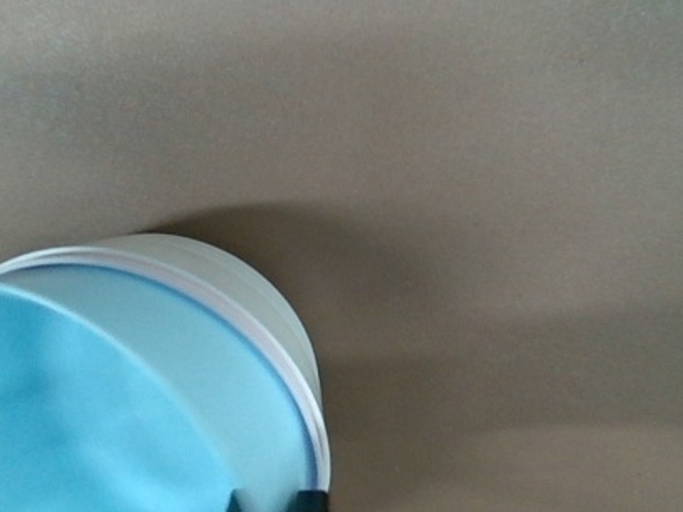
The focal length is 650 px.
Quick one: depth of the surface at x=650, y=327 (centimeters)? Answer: Along the camera's viewing axis, the surface at x=650, y=327 is 18.9 centimeters out.
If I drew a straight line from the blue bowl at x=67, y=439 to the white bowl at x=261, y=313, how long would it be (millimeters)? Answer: The distance from the blue bowl at x=67, y=439 to the white bowl at x=261, y=313 is 79 millimeters.
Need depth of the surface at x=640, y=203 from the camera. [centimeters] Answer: From where the picture was taken, the surface at x=640, y=203 is about 17.8 centimeters away.
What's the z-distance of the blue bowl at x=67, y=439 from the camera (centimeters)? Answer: The blue bowl at x=67, y=439 lies at roughly 19.8 centimeters from the camera.
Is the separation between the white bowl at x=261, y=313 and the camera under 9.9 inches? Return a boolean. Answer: true
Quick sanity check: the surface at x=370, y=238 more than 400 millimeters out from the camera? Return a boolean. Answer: false
